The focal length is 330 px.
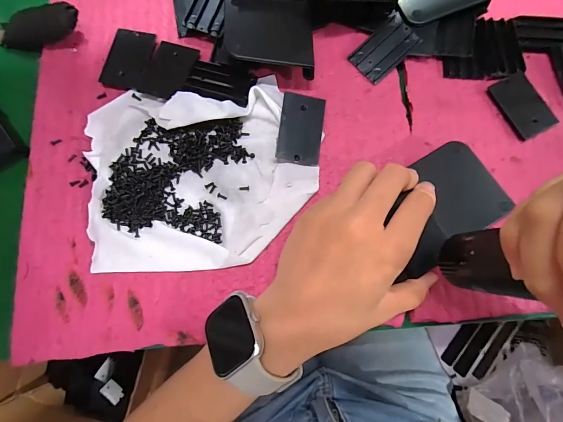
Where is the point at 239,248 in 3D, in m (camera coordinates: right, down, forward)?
(-0.032, 0.029, 0.255)

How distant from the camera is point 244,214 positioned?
10.30 inches

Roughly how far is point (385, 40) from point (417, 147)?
0.099 metres

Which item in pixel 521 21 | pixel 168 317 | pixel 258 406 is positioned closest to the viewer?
pixel 168 317

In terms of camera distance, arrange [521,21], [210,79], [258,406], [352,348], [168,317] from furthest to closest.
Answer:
[352,348]
[258,406]
[521,21]
[210,79]
[168,317]

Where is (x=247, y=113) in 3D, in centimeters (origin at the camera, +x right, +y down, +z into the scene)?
(-2.8, -8.0, 27.2)

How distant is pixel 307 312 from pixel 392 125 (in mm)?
176

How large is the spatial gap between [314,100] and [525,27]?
219 mm

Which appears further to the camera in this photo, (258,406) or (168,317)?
(258,406)

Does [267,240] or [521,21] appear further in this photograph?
[521,21]

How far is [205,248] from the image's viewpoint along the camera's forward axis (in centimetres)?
25.4

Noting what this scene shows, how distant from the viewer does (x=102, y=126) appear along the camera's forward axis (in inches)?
10.69

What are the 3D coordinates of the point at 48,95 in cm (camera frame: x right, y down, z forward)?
(-19.6, -9.7, 27.5)

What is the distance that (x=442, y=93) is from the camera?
0.954 ft

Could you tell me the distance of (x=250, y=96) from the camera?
272 mm

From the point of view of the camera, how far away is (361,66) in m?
0.292

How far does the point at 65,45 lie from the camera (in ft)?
0.945

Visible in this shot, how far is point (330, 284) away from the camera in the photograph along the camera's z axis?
7.71 inches

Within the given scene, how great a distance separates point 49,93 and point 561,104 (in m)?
0.441

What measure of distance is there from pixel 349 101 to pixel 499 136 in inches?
5.14

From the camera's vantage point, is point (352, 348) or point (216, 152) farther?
point (352, 348)

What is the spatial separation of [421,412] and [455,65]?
39.5cm

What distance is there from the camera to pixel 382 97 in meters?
0.289
